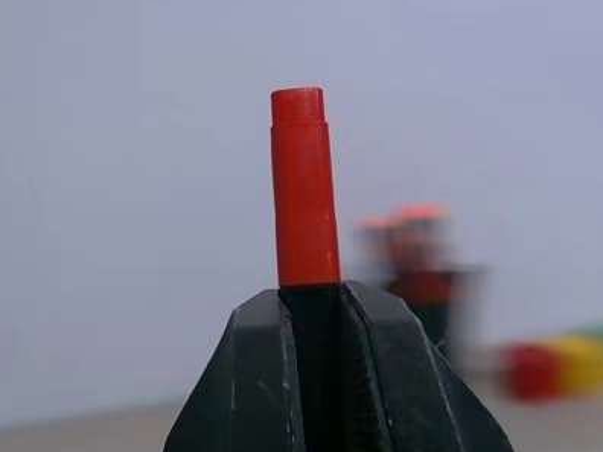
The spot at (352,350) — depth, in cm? 8.0 cm
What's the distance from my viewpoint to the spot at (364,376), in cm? 7.1 cm
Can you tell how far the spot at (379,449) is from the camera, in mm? 62 mm
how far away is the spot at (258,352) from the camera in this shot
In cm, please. 7.3 cm
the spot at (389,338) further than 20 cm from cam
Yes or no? no
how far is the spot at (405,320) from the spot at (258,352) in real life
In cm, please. 2.0 cm
